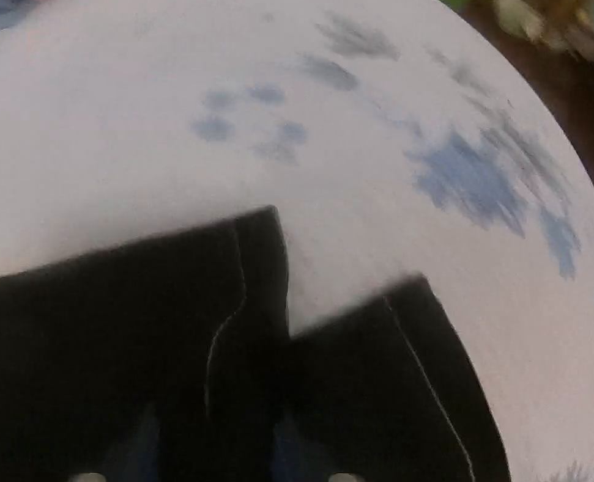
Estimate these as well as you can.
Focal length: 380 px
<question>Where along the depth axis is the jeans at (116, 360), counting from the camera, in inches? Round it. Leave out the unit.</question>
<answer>5</answer>
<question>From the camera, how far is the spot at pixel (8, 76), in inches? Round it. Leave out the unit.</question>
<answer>7</answer>
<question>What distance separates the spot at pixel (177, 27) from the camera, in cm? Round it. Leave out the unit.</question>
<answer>22</answer>
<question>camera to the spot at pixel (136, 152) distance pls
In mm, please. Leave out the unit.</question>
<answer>167</answer>
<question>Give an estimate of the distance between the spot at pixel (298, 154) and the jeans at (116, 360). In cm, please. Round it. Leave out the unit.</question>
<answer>12</answer>
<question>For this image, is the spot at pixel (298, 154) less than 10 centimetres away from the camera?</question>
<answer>No.</answer>
